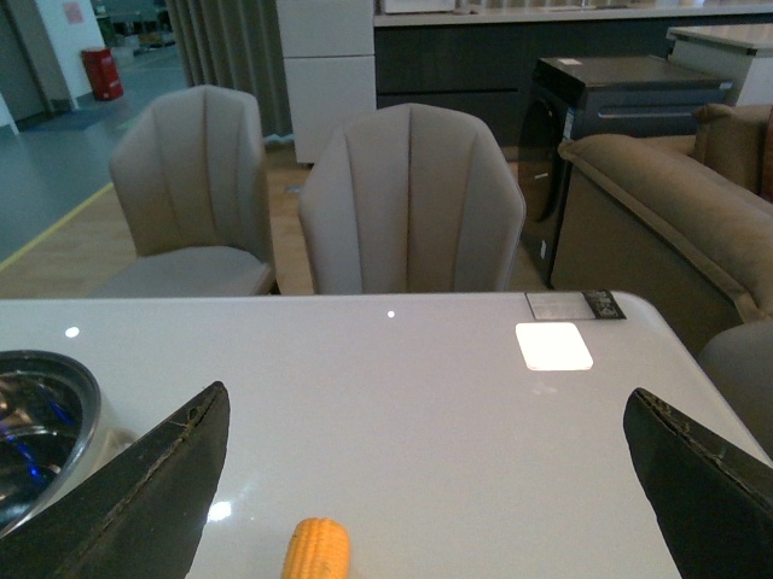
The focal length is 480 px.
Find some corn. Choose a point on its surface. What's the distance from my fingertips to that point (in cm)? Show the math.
Where the fingertips would meet: at (424, 403), depth ≈ 10.0 cm
Corn: at (317, 549), depth ≈ 36.9 cm
Forward = object depth - fingertip depth = 36.9 - 10.0 = 26.9 cm
Right of the fingertips ≈ -6.2 cm
Down from the fingertips ≈ 17.4 cm
Distance = √(forward² + right² + down²) = √(26.9² + (-6.2)² + 17.4²) = 32.6 cm
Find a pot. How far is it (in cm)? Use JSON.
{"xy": [36, 416], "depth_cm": 44.8}
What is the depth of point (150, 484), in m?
0.071
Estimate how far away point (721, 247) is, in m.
1.028
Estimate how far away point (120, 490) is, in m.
0.069
